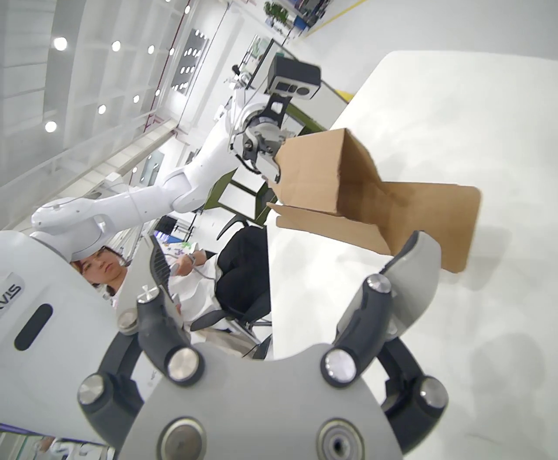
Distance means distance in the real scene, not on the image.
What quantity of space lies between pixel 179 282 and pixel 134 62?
5.84 m

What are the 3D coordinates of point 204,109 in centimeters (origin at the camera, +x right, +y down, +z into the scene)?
(-199.1, -292.4, 561.4)

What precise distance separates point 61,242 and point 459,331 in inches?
26.25

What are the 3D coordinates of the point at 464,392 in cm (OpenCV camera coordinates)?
(17.0, 16.1, 16.3)

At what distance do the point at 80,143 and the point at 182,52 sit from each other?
128.81 inches

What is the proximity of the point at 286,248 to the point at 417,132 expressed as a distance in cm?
37.6

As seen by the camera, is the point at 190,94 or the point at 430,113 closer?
the point at 430,113

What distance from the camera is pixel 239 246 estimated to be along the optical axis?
0.75 meters

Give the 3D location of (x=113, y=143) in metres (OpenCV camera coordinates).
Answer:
(-3.982, -1.766, 4.864)

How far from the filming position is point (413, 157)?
0.32m

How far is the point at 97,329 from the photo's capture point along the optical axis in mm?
336

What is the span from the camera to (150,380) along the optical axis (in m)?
0.36

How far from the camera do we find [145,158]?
5.31 metres

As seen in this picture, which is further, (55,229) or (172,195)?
(172,195)

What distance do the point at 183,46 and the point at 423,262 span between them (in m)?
6.88

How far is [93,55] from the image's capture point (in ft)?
11.40

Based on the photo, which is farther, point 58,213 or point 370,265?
point 58,213

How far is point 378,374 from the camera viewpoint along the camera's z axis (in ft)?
0.77

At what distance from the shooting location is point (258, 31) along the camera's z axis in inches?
180.28

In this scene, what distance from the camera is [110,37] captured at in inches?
141.09

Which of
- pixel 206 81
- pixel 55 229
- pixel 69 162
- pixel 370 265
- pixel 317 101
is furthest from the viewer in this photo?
pixel 206 81

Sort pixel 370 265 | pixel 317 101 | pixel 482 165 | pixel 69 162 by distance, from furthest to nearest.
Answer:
pixel 69 162, pixel 317 101, pixel 370 265, pixel 482 165

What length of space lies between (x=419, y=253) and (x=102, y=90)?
6.01 metres
